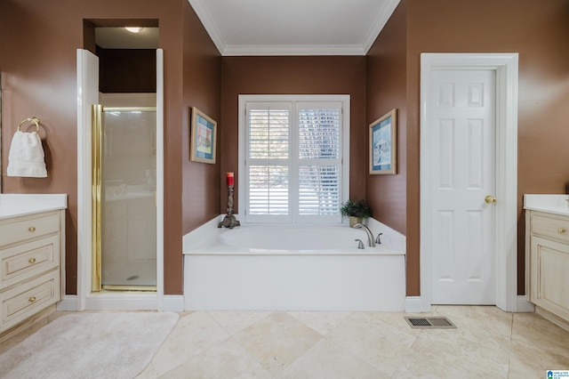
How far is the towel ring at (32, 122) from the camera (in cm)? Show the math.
Opposite edges: (17, 127), (39, 128)
True size ~ 17.9 cm
Apparent size = sqrt((39 - 17)**2 + (128 - 127)**2) = 22 px
Focal length ~ 270 px
Distance from the camera = focal length * true size / apparent size = 270 * 17.9 / 22 = 219.7 cm
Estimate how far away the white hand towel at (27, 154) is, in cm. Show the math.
Opposite edges: (26, 132), (26, 177)
True size ~ 34.4 cm
Apparent size = 177 - 132 = 45 px
Distance from the camera = focal length * true size / apparent size = 270 * 34.4 / 45 = 206.4 cm
